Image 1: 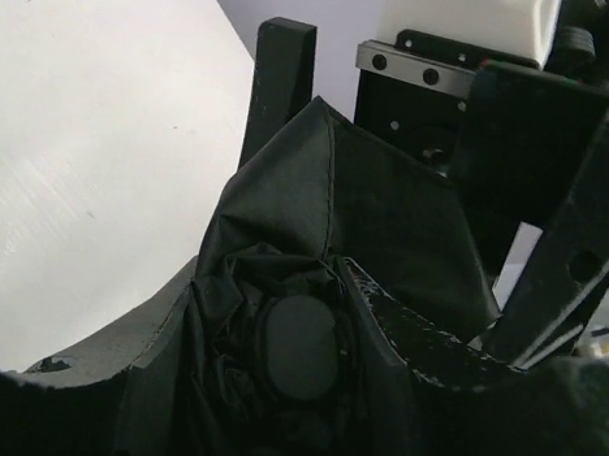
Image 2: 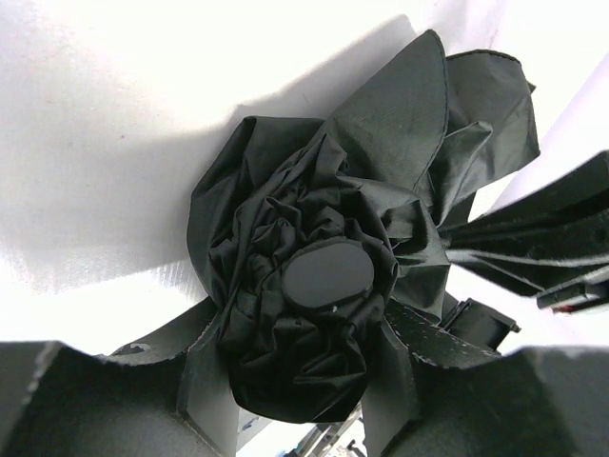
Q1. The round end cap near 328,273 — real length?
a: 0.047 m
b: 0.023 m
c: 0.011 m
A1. b: 0.023 m

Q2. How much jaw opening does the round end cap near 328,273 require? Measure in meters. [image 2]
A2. 0.015 m

